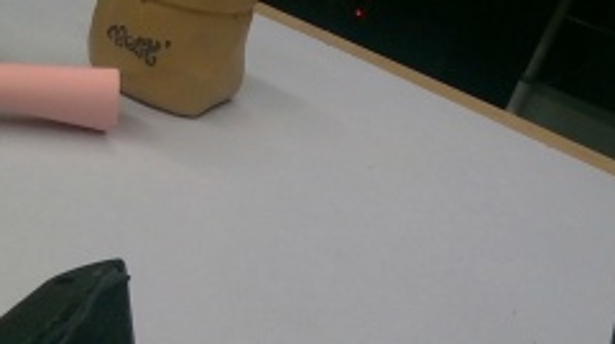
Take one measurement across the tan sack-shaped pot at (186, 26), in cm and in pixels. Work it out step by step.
Actual size ≈ 7.8 cm
Endpoints: (96, 11), (247, 37)
Size in pixels = sqrt((247 - 96)^2 + (37 - 11)^2) = 153 px
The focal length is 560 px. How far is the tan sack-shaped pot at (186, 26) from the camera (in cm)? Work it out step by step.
Distance from the camera = focal length * actual size / size in pixels = 560 * 7.8 / 153 = 28.5 cm
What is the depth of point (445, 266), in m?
0.25
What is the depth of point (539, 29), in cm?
152.2
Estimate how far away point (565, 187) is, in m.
0.36
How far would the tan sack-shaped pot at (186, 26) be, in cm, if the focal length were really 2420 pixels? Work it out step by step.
Distance from the camera = focal length * actual size / size in pixels = 2420 * 7.8 / 153 = 123.4 cm
